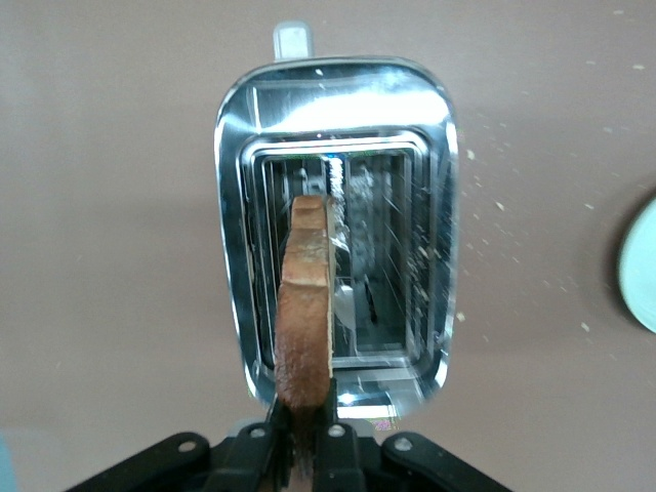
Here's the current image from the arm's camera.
What's the grasp width for the slice? ~2.0 cm
Which is farther away in this picture, the slice or the toaster? the toaster
What distance is there between the slice seen at column 305, row 309 and the toaster seen at column 234, row 205? ~12.5 cm
